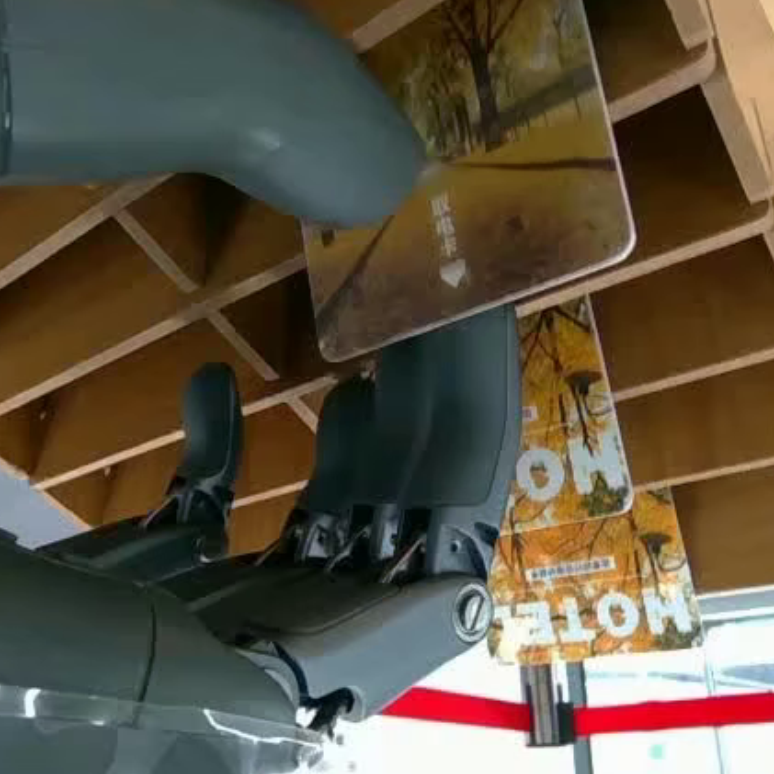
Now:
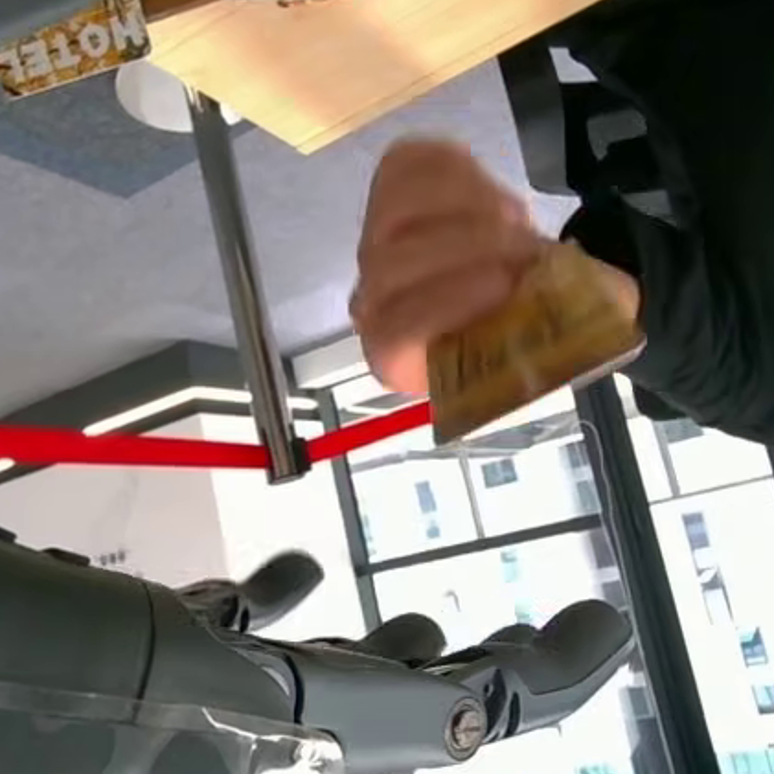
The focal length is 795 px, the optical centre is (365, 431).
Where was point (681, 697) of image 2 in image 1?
out of view
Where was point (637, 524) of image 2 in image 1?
out of view
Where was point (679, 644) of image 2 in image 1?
out of view
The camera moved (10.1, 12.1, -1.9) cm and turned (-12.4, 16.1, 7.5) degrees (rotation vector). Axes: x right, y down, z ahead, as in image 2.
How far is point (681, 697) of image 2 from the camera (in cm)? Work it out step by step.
In image 1: out of view, so can't triangulate
Depth ~ 318.6 cm
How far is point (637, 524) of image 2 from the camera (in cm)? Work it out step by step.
In image 1: out of view, so can't triangulate
Depth ~ 327.7 cm
